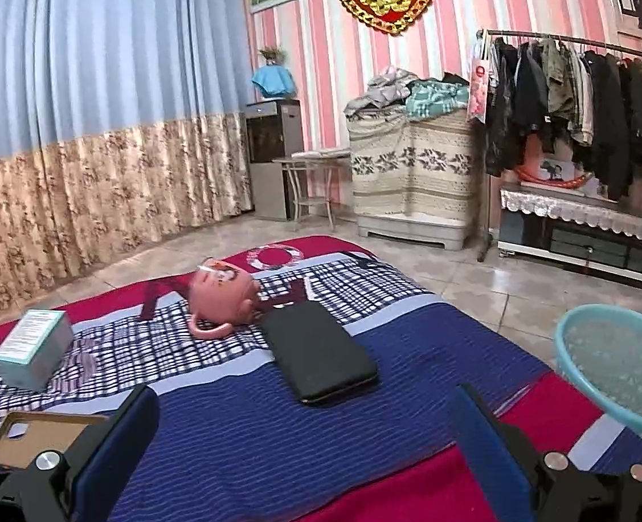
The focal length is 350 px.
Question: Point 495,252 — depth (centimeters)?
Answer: 200

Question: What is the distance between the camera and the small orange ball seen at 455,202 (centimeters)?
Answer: not in this picture

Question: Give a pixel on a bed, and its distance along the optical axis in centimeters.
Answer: 244,474, 22 cm

